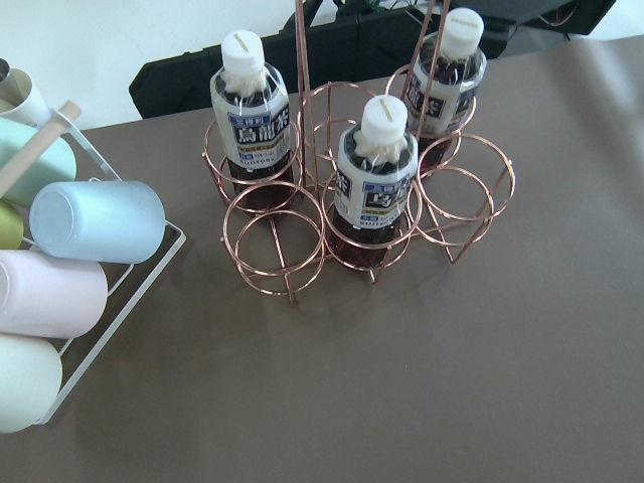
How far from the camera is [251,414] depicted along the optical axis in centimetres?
45.1

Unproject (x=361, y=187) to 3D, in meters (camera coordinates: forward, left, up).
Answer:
(0.351, -0.029, 0.042)

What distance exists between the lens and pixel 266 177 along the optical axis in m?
0.44

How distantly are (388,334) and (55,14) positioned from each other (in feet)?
2.47

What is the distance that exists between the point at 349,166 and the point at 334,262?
7.06 inches

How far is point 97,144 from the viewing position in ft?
1.84

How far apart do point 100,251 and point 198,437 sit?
0.20m

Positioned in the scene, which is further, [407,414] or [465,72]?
[407,414]

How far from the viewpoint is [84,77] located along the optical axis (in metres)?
0.72

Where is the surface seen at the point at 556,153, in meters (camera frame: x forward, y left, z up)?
(0.557, -0.279, 0.108)

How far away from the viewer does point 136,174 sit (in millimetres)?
545

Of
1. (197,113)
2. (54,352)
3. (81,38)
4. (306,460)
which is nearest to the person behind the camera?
(54,352)

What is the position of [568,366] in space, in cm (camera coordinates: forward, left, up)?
(46.7, -24.6, -12.3)

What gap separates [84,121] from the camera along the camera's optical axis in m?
0.69

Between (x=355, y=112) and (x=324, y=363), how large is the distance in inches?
11.96

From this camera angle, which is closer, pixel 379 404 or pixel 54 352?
pixel 54 352

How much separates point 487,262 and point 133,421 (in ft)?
1.30

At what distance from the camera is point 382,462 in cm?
43.6

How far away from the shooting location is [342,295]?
1.620 feet

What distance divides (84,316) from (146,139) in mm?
256

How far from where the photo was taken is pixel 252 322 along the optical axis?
1.587 feet

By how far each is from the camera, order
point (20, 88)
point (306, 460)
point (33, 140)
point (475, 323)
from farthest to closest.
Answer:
point (20, 88) > point (475, 323) > point (306, 460) > point (33, 140)

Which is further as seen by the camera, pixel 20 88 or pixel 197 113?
pixel 20 88
